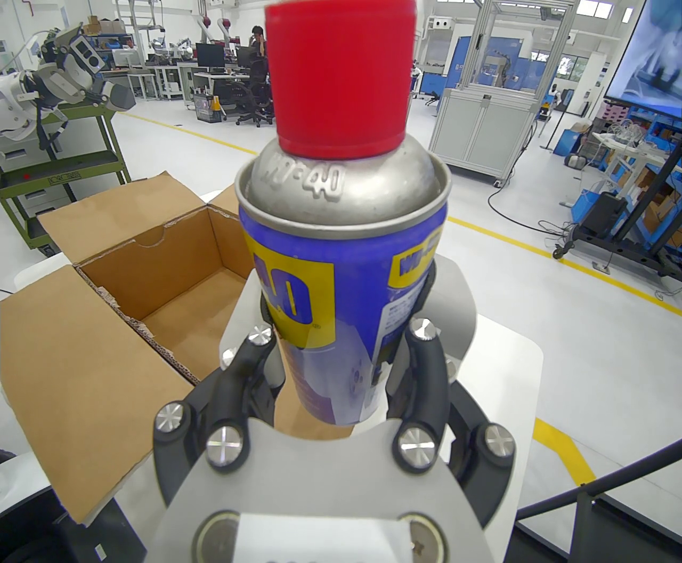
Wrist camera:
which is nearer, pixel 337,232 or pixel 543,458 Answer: Pixel 337,232.
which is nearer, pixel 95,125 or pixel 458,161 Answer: Pixel 95,125.
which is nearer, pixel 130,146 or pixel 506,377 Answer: Pixel 506,377.
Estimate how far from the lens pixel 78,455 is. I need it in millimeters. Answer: About 181 millimeters.
